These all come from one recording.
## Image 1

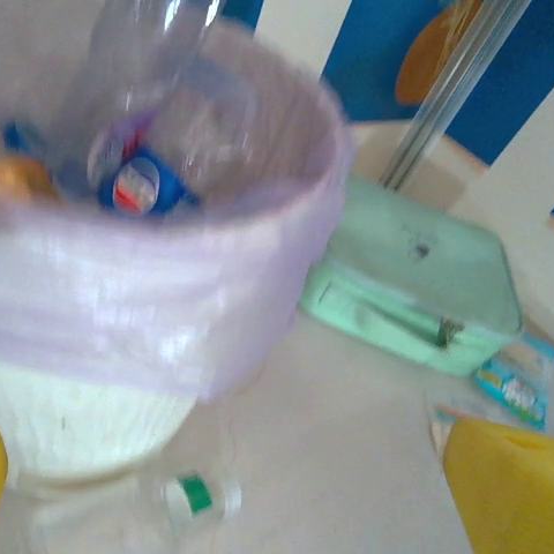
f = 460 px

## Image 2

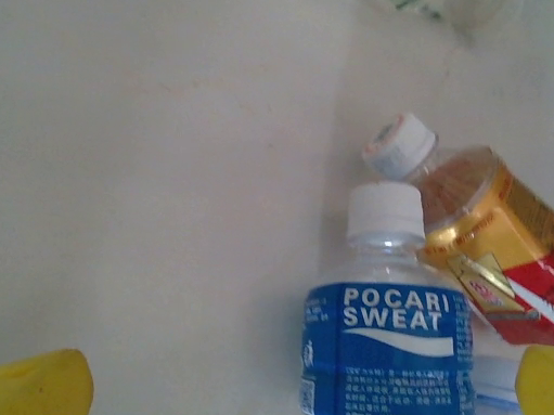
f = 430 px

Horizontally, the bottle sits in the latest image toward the right.
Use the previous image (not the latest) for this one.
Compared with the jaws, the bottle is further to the left in the image.
